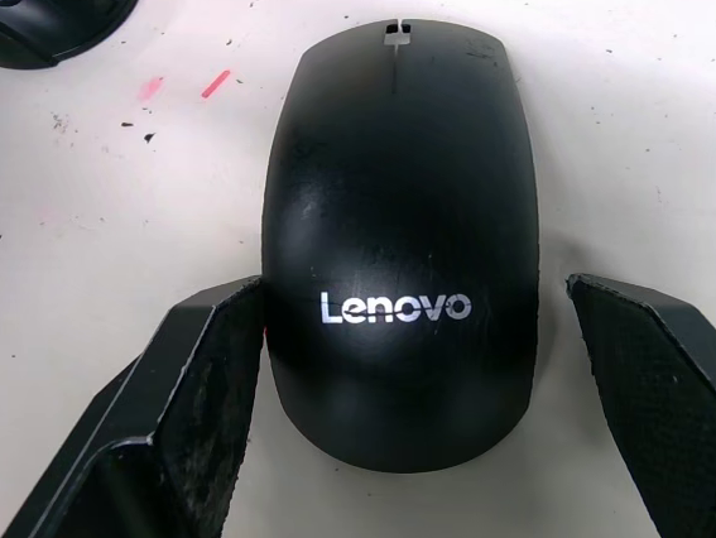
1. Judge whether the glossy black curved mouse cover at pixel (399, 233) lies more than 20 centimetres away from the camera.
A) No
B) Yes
A
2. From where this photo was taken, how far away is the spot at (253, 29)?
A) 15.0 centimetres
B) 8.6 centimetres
A
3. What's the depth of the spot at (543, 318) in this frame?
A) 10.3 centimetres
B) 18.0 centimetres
A
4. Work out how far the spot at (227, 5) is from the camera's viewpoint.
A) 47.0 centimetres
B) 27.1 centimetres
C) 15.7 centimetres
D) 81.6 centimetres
C
